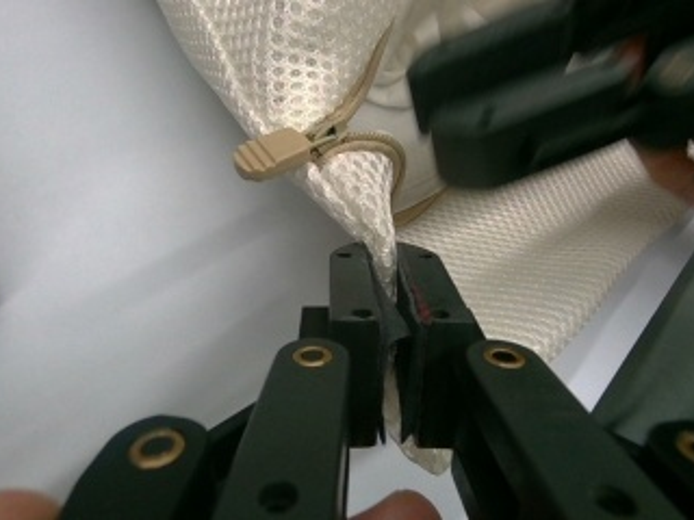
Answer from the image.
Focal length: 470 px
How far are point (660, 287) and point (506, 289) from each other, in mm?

100 millimeters

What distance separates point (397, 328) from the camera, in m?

0.084 meters

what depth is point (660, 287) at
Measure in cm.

20.3 centimeters

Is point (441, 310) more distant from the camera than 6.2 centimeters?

yes

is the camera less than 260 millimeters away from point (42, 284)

yes

